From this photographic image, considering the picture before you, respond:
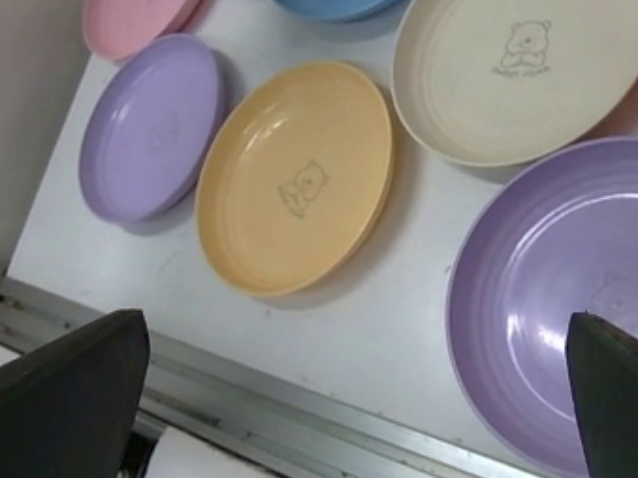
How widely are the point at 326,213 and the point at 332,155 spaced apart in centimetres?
5.0

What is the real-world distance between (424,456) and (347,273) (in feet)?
0.481

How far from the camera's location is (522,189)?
0.459m

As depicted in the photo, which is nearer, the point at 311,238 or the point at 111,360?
the point at 111,360

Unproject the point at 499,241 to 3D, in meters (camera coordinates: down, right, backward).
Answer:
(0.002, 0.116, -0.467)

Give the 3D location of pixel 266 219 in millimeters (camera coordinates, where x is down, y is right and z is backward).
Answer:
(-16, -43, -618)

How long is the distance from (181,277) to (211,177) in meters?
0.093

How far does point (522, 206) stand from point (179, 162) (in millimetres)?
363

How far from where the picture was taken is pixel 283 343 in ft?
1.881

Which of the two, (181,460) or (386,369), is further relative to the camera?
(181,460)

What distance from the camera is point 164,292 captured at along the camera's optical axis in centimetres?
67.7

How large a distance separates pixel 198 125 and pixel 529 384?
1.350 ft

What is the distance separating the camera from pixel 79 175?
76.6 centimetres

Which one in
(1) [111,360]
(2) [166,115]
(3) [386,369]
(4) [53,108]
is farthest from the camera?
(4) [53,108]

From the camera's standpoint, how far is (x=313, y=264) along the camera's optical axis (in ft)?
1.873

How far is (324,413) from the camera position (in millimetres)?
537

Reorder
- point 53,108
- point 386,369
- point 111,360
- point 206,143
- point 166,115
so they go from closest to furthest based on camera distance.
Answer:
point 111,360 → point 386,369 → point 206,143 → point 166,115 → point 53,108

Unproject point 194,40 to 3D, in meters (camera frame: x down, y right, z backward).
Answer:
(-0.191, -0.119, -0.722)

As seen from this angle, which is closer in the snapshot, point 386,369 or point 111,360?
point 111,360

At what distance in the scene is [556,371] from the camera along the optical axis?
0.431 m

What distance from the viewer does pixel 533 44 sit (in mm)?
508

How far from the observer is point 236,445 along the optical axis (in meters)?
0.585

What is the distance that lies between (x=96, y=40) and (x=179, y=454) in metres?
0.492
